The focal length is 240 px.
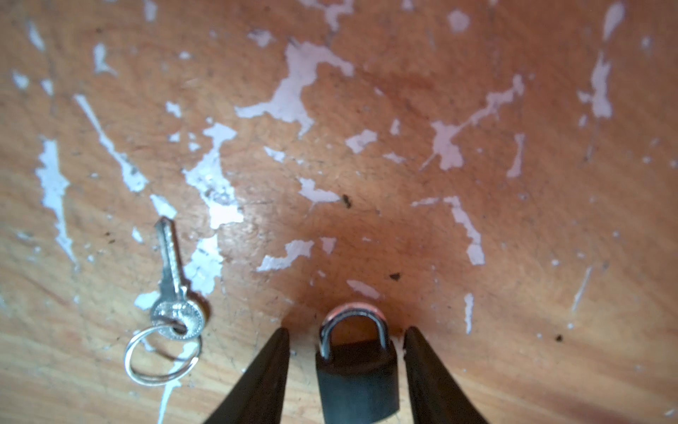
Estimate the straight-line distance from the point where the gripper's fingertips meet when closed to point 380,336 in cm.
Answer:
1.5

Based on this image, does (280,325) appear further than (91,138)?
Yes

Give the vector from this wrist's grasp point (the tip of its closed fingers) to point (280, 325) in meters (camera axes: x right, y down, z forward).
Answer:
(-0.025, -0.005, 0.001)

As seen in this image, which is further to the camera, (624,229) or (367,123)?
(624,229)

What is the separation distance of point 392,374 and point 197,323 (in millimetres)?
75

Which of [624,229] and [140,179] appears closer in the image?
[140,179]

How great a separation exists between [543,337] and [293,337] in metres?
0.113

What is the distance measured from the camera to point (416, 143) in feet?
0.266

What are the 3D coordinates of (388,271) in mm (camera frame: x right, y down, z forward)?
(17, 25, 93)

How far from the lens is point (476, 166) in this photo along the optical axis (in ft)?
0.279

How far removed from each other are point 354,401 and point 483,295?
6.5cm

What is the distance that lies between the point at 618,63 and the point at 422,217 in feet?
0.265

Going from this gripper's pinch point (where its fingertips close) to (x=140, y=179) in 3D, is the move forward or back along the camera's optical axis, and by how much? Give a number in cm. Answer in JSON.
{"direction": "back", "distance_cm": 1.8}

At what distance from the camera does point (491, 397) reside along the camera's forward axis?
0.382 ft

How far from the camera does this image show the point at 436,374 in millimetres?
70

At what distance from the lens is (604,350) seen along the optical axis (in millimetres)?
115

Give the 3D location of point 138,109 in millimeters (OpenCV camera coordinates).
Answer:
(-62, -26, 71)

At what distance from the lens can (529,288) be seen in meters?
0.101

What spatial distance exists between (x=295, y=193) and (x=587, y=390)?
0.571 feet

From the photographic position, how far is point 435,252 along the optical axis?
0.093m

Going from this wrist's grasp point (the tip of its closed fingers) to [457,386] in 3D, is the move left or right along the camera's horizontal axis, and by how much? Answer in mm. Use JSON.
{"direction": "right", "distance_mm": 32}

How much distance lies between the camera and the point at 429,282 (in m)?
0.096

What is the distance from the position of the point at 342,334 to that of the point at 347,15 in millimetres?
106

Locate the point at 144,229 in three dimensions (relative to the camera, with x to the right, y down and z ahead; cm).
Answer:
(-6.8, 0.8, 8.0)

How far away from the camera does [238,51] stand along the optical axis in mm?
69
